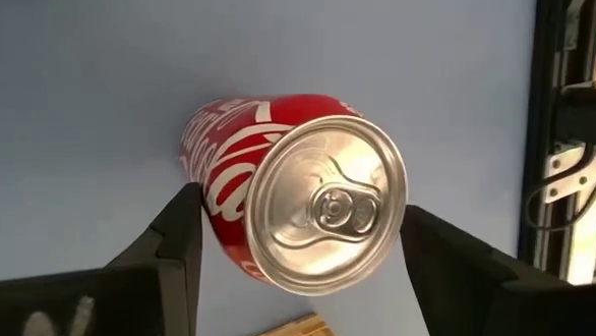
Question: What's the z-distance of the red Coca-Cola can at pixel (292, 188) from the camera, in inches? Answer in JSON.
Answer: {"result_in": 4}

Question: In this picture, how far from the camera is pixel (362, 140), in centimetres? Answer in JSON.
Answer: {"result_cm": 10}

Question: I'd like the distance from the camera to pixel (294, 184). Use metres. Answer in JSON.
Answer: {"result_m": 0.09}

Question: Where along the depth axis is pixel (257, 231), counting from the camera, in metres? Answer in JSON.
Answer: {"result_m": 0.09}

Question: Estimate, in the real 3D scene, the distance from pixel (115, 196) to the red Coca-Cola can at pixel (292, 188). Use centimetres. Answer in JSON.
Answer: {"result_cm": 13}

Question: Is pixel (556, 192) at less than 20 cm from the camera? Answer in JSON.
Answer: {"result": false}

